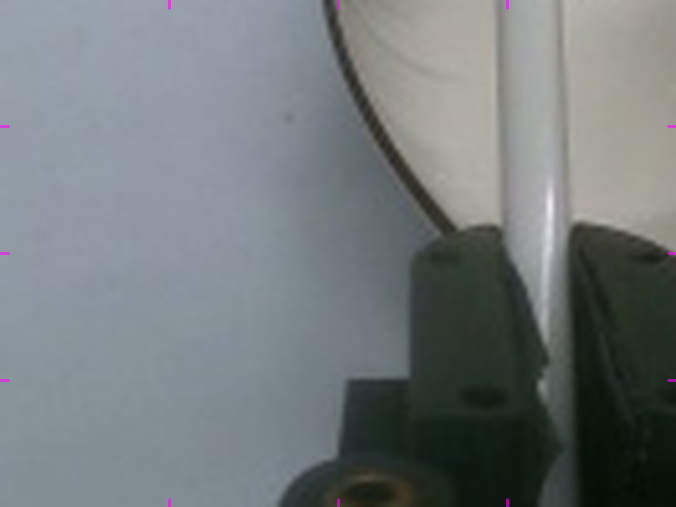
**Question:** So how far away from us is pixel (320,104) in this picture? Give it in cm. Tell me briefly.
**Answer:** Estimated at 19.1 cm.

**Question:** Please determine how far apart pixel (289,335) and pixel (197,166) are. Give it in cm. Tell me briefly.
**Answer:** Roughly 3.5 cm.

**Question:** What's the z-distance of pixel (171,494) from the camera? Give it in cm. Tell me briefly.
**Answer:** It's 15.3 cm away.

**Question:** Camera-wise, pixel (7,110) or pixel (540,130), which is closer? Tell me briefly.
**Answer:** Pixel (540,130) is closest.

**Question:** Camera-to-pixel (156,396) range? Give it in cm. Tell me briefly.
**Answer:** About 16.1 cm.

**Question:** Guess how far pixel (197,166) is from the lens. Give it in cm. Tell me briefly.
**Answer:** I'd estimate 18.3 cm.

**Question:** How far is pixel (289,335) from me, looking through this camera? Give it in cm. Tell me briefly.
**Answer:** Estimated at 16.7 cm.

